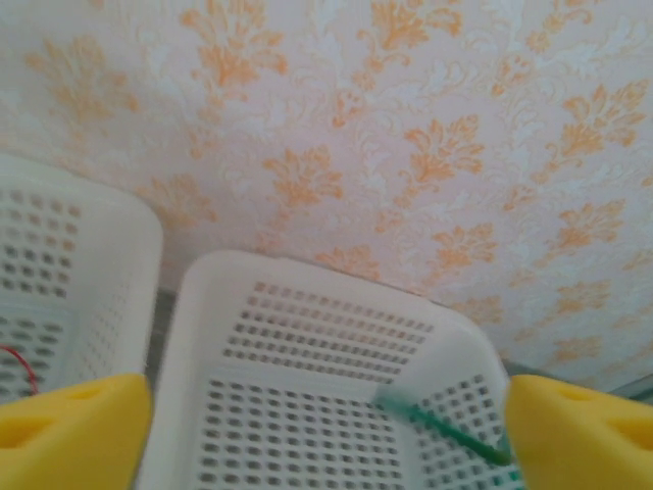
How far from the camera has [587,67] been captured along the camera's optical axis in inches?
8.83

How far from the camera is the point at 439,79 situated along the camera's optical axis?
0.23m

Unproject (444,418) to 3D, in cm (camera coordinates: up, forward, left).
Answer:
(-14.8, 34.3, -10.5)

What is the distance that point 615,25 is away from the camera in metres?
0.21

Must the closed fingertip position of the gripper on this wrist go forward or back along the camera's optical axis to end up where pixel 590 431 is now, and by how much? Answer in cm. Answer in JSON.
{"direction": "back", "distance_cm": 2.7}

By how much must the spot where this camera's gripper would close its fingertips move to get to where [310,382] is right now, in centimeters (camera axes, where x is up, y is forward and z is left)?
(-8.3, 25.2, 1.1)

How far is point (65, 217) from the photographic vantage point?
25.6 cm

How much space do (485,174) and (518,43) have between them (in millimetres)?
84

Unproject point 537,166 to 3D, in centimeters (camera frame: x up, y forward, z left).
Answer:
(5.4, 27.0, -14.6)

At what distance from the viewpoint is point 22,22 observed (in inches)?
8.18

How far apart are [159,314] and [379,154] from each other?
0.21 metres

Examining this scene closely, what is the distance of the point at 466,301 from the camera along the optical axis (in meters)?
0.37

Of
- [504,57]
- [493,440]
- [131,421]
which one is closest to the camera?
[131,421]

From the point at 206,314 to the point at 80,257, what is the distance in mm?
98

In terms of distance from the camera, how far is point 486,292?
0.36 metres

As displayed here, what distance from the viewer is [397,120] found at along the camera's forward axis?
0.811 feet

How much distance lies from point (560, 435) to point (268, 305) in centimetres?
23.9

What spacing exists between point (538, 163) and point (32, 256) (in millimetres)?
346

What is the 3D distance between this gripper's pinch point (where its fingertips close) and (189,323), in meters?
0.15

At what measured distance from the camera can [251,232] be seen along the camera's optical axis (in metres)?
0.31

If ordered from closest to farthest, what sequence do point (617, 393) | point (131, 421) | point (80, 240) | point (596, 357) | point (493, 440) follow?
point (131, 421) < point (80, 240) < point (493, 440) < point (596, 357) < point (617, 393)

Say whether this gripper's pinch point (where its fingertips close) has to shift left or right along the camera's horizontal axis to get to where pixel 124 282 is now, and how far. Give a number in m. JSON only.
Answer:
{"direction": "left", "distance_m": 0.119}

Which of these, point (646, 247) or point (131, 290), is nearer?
point (131, 290)

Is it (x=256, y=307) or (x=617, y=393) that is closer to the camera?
(x=256, y=307)

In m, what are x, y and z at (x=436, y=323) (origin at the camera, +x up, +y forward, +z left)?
(-0.066, 0.343, -0.098)

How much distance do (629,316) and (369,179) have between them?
0.31m

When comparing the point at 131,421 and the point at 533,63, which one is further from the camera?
the point at 533,63
